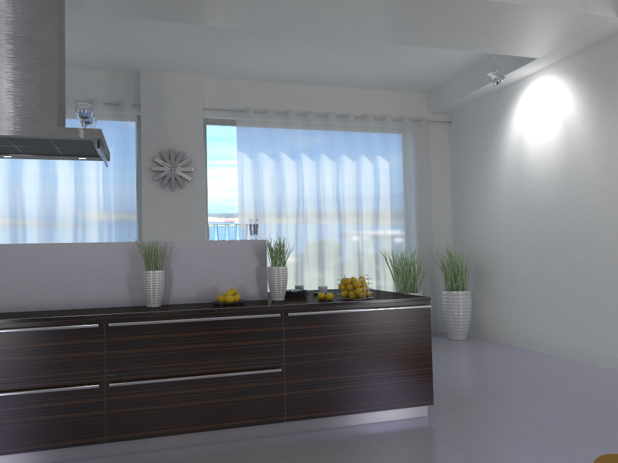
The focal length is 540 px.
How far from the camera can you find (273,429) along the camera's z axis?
3525mm

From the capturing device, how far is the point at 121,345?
10.6 ft

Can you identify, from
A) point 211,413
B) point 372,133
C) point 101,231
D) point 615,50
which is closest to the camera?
point 211,413

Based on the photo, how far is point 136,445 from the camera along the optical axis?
3278mm

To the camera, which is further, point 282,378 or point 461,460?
point 282,378

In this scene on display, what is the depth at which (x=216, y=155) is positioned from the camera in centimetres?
707

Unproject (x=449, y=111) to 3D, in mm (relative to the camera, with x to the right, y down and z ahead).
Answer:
(2035, -1739, 7730)

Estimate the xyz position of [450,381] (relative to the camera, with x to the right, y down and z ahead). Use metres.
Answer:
(1.28, 1.36, 4.83)

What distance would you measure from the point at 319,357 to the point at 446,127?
17.5 feet

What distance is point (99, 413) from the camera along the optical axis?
3.17 m

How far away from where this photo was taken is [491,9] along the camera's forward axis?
4498 mm

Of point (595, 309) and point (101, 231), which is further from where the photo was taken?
point (101, 231)

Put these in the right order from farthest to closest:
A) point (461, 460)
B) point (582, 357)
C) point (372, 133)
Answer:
1. point (372, 133)
2. point (582, 357)
3. point (461, 460)

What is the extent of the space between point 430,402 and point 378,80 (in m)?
4.71

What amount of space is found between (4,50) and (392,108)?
17.3 feet

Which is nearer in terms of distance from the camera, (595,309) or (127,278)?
(127,278)

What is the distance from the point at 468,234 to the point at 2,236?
5.88 m

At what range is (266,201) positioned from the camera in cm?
704

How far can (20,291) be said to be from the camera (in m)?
3.50

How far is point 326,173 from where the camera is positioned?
7297mm

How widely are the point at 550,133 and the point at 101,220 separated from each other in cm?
527

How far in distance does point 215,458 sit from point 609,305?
13.4ft

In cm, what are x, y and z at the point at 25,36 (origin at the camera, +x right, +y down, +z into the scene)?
(-193, -133, 365)
